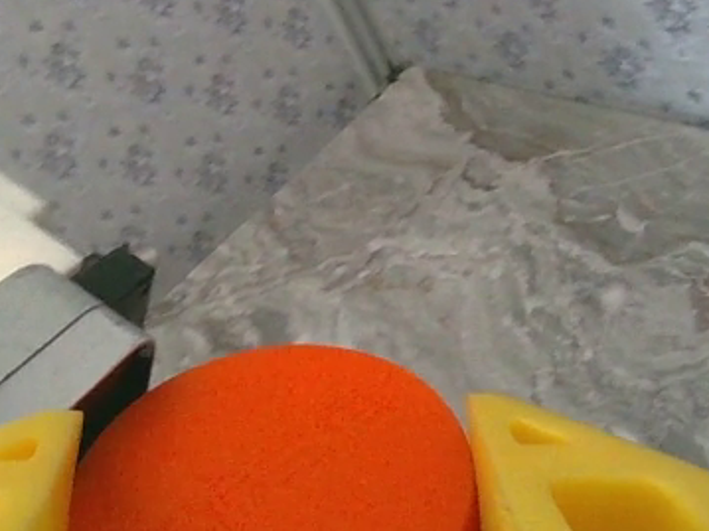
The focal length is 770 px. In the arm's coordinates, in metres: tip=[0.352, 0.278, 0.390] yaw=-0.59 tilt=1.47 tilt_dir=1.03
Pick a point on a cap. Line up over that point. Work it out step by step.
Cap: at (277, 468)
Spot straight below the gripper: (268, 444)
Gap right in the image ≈ 0.002 m
Gap up in the image ≈ -0.007 m
Image right, in the arm's axes = (cos(yaw), sin(yaw)) = (cos(-0.59), sin(-0.59)) = (0.831, -0.556)
Image up, in the arm's axes = (-sin(yaw), cos(yaw)) = (0.556, 0.831)
Move = gap right × image right + gap up × image up = 0.002 × (0.831, -0.556) + (-0.007) × (0.556, 0.831) = (-0.002, -0.007) m
New position = tip + move = (0.352, 0.278) + (-0.002, -0.007) = (0.350, 0.271) m
Length of the move = √((-0.002)² + (-0.007)²) = 0.007 m
Lined up before moving (within 0.02 m)? 0.007 < 0.02, so yes
